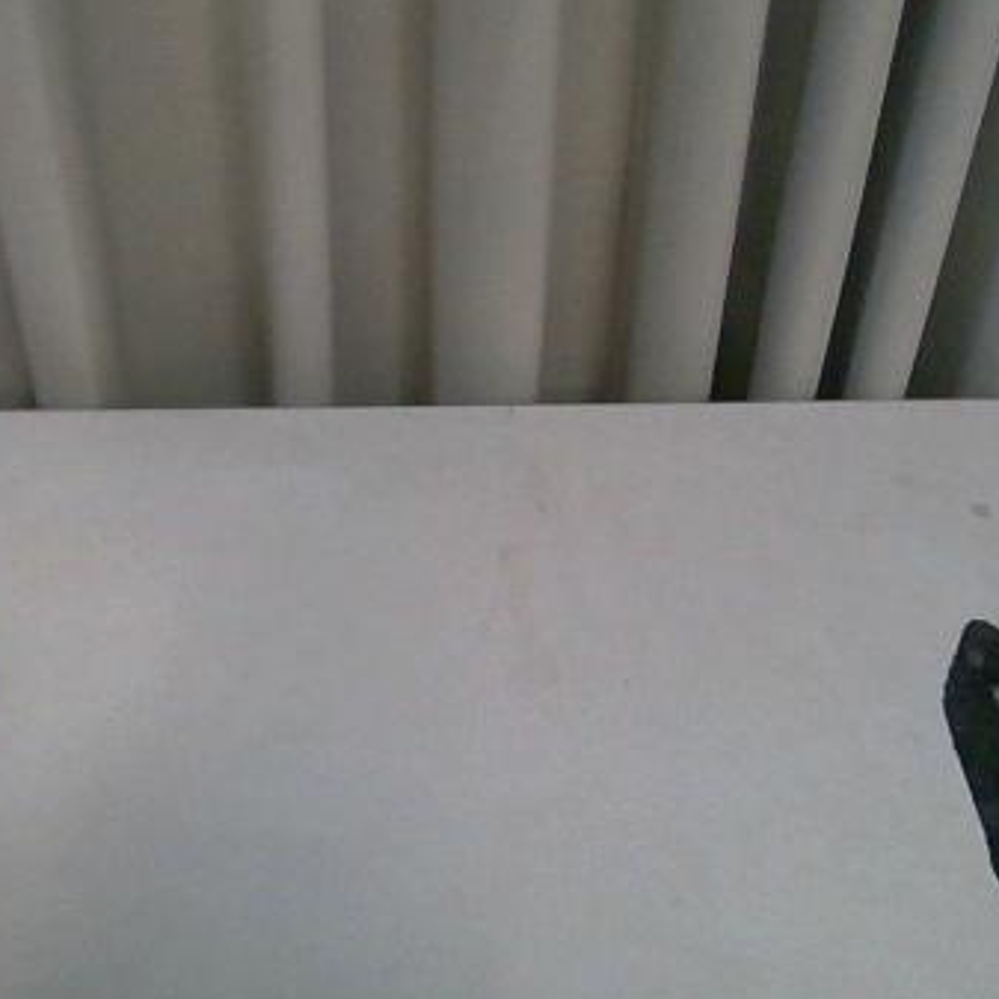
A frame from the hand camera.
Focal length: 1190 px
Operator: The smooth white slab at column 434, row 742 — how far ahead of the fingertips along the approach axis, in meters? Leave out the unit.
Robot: 0.215
